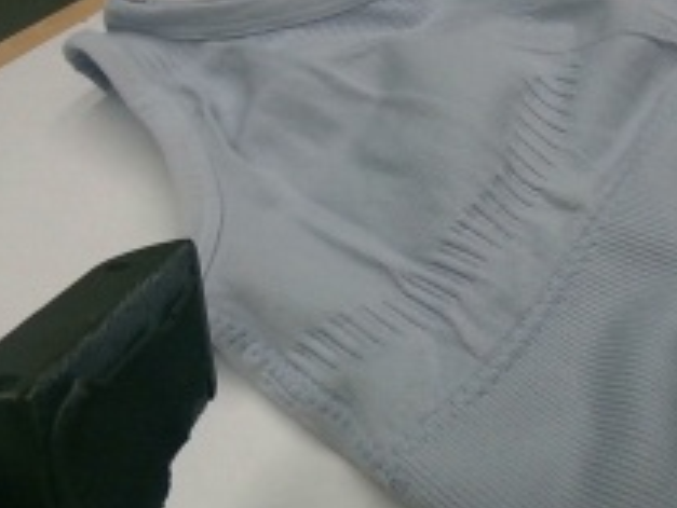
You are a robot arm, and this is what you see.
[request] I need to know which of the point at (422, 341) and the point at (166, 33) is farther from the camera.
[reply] the point at (166, 33)
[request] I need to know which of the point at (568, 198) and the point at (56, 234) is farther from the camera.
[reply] the point at (56, 234)
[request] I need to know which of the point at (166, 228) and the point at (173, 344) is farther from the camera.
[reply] the point at (166, 228)
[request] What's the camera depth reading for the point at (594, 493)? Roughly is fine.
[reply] 14 centimetres
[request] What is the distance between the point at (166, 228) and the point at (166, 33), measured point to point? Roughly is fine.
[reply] 9 centimetres
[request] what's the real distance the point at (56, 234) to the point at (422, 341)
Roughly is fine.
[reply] 15 centimetres
